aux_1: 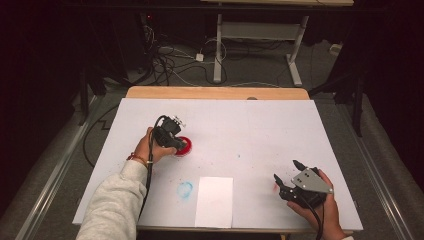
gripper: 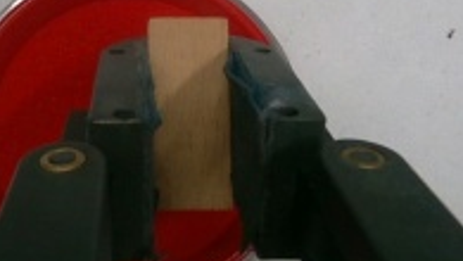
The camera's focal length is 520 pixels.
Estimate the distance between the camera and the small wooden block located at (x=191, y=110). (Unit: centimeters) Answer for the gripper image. about 10.0 cm
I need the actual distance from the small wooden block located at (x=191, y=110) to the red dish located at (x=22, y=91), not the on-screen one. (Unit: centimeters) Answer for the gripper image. about 4.0 cm
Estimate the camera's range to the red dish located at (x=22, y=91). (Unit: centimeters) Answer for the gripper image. about 11.0 cm
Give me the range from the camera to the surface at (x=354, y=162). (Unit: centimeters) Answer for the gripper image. about 7.9 cm
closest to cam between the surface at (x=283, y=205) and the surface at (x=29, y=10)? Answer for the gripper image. the surface at (x=283, y=205)
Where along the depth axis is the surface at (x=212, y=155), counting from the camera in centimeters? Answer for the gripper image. about 10.1 cm
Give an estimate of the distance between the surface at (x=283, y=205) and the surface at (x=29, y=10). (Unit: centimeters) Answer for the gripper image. about 7.0 cm
